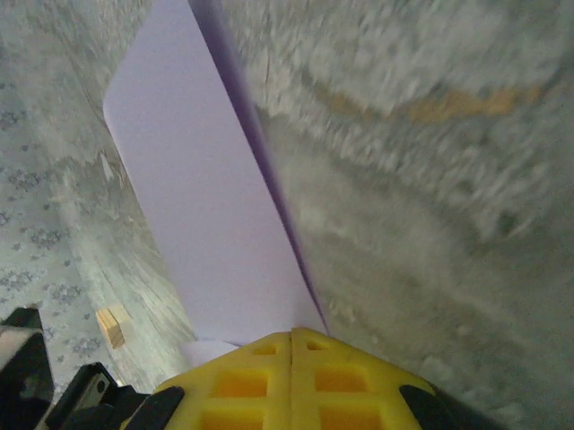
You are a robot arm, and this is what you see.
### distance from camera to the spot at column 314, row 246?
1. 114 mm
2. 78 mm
2

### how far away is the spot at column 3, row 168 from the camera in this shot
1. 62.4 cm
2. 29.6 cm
1

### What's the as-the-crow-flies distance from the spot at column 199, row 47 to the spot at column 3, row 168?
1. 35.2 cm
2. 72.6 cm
2

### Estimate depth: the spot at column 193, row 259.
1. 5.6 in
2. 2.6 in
1

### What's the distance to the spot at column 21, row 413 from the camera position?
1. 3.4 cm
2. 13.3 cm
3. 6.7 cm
2

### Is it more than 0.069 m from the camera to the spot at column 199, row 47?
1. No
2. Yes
2

